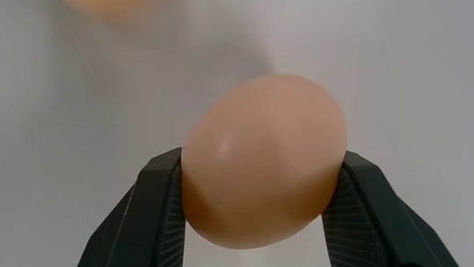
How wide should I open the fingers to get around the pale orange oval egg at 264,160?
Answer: I'd say 3.7 cm.
